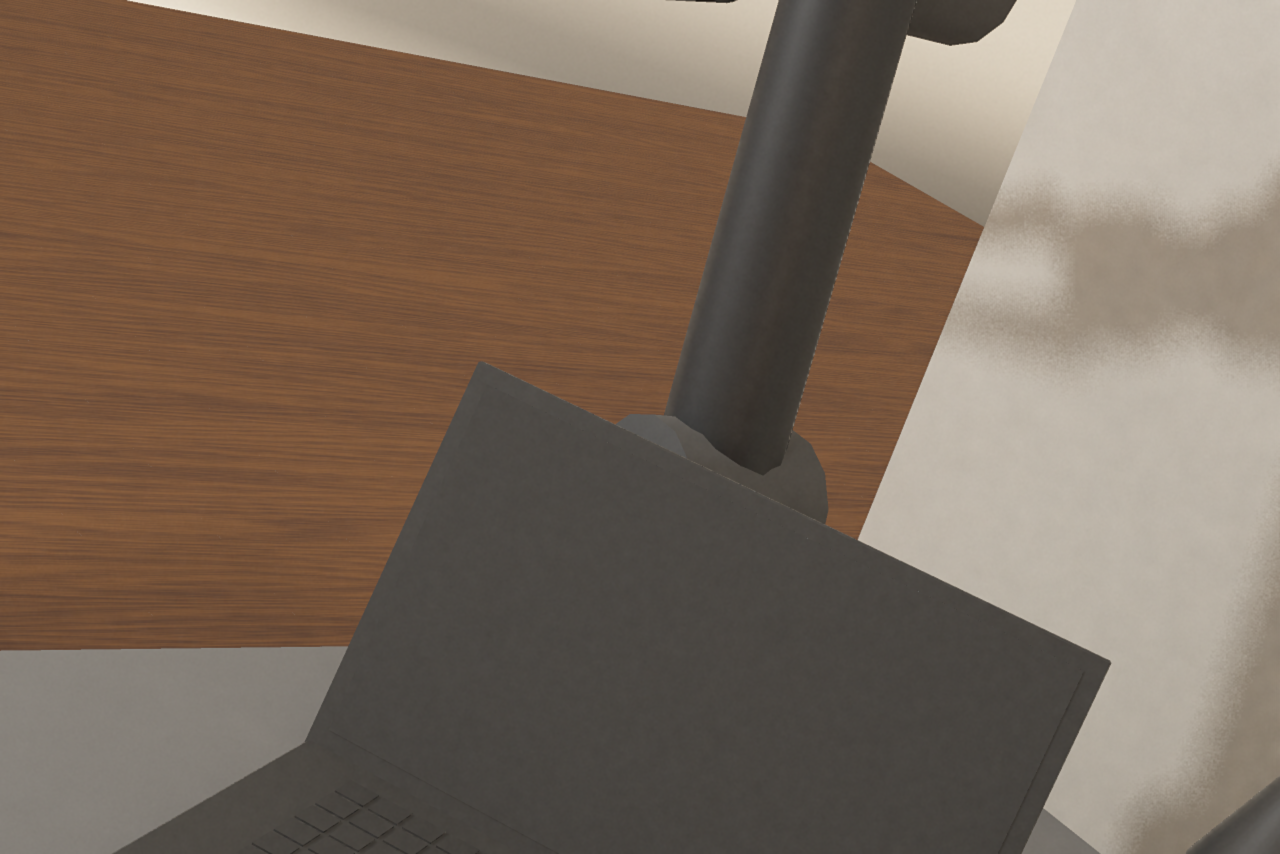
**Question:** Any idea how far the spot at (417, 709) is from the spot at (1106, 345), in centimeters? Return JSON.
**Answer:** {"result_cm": 50}

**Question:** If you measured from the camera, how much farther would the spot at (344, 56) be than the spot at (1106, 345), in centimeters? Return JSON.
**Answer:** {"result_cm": 446}

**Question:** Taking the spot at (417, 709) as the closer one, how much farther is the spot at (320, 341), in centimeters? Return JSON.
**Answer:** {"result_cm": 267}

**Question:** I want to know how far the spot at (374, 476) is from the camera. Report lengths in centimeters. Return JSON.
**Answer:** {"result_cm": 339}

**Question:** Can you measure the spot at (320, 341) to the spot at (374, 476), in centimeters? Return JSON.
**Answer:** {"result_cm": 52}

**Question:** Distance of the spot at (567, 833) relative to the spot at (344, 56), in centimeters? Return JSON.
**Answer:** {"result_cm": 491}

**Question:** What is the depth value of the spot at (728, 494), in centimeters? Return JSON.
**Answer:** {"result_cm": 114}

